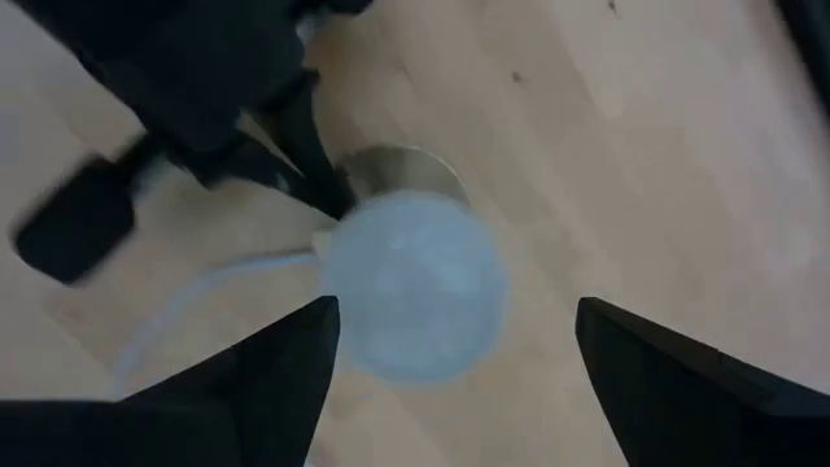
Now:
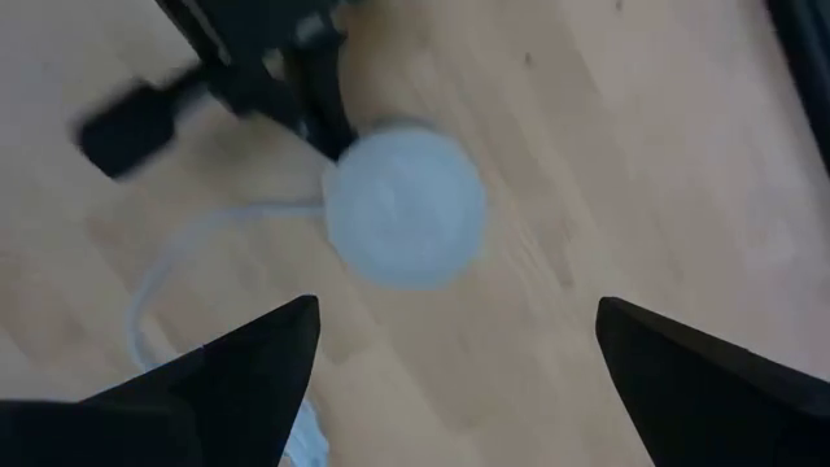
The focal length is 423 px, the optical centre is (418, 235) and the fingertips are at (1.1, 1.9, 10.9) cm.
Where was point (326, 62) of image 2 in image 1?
[299, 108]
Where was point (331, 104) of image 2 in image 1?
[309, 150]
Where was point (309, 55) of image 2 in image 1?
[281, 103]
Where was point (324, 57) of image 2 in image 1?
[297, 103]
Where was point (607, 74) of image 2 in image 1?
[602, 84]
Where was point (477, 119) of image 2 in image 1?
[465, 145]
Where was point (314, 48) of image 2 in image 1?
[284, 94]
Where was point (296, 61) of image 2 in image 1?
[268, 112]
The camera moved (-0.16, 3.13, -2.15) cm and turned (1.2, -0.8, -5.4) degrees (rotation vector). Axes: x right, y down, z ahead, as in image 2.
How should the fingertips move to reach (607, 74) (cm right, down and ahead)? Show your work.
In image 1: (602, 84)
Lens distortion: small
Without the rotation = (602, 84) rotated by (-1.2, 0.8, 5.4) degrees = (621, 111)
Parallax in y = 111 - 74 = 37 px
Pixels from centre = 111 - 235 = -124 px
Depth = (focal length * move down - pixels from centre * move ahead) / parallax = (423 * 3.13 - (-124) * (-2.15)) / 37 = (1323.99 - 266.6) / 37 = 1057.39 / 37 = 28.6 cm
Right of the camera = (x - centre x) * depth / focal length = (607 - 418) * 28.6 / 423 = 12.8 cm
Down from the camera = (y - centre y) * depth / focal length = (74 - 235) * 28.6 / 423 = -10.9 cm
Offset = (right, down, depth) - fingertips = (12.8, -10.9, 28.6) - (1.1, 1.9, 10.9) = (11.7, -12.8, 17.7) cm
Would the fingertips close on that exact spot? no
